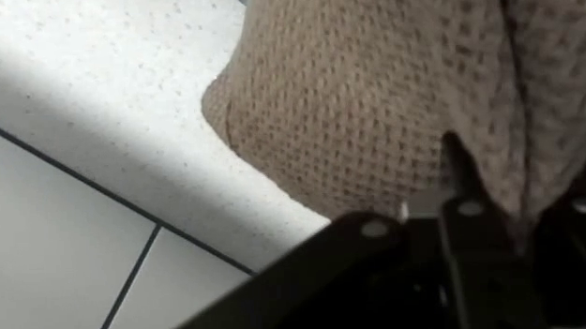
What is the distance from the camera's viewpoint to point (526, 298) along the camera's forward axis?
0.298ft

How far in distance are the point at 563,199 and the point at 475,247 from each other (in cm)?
3.4

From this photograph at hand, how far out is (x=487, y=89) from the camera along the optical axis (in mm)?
120

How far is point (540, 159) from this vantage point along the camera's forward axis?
0.125 meters

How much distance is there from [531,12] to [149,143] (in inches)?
14.02

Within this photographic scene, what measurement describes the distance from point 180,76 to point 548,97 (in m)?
0.296

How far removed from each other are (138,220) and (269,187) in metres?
0.110

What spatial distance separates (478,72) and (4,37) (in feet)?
1.177

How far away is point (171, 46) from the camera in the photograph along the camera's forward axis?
379 mm

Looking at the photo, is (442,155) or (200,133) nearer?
(442,155)

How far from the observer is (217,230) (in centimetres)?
49.8

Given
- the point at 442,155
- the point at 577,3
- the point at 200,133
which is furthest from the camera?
the point at 200,133

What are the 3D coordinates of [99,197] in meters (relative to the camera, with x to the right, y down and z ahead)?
(-0.132, 0.021, 0.494)

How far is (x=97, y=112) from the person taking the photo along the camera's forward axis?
1.436ft

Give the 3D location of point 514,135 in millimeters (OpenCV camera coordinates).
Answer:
(41, -5, 123)

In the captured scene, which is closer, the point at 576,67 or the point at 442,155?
the point at 576,67

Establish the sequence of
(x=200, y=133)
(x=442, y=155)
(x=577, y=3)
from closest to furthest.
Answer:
(x=577, y=3) → (x=442, y=155) → (x=200, y=133)

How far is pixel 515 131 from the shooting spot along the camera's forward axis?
12.3 centimetres

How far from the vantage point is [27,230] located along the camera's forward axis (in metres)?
0.459

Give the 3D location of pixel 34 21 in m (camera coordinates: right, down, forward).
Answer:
(-0.144, -0.081, 0.395)

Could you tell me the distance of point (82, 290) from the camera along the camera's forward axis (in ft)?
1.506

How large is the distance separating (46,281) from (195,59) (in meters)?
0.176
